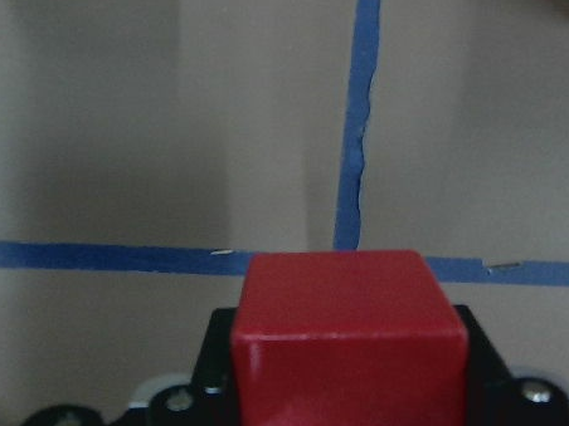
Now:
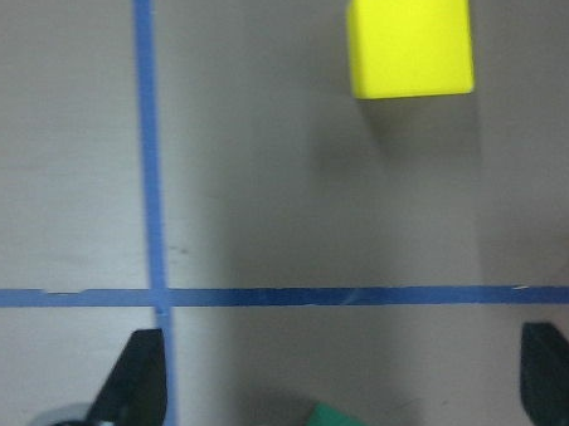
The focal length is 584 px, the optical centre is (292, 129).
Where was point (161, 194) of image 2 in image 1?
out of view
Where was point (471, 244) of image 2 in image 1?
[154, 186]
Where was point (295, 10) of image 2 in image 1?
out of view
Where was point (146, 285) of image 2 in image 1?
out of view
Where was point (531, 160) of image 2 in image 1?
[251, 67]
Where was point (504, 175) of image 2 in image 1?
[208, 86]
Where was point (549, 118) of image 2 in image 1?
[281, 6]
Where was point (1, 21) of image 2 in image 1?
out of view
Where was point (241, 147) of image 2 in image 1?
out of view
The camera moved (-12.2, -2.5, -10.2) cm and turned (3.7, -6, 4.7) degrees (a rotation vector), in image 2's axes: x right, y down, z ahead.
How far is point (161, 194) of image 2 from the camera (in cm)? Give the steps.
In image 1: out of view, so can't triangulate
Depth by eye ≈ 31.3 cm
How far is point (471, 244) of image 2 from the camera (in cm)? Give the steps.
In image 1: (154, 186)
Lens distortion: small
Corrected for the turn = (154, 186) rotated by (-3.7, 6, -4.7) degrees = (223, 232)
Parallax in x = 223 - 471 = -248 px
Pixels from centre = 223 - 292 = -69 px
Depth = (focal length · move right - pixels from centre · move ahead) / parallax = (584 · (-12.2) - (-69) · (-10.2)) / (-248) = (-7124.8 - 703.8) / (-248) = -7828.6 / (-248) = 31.6 cm
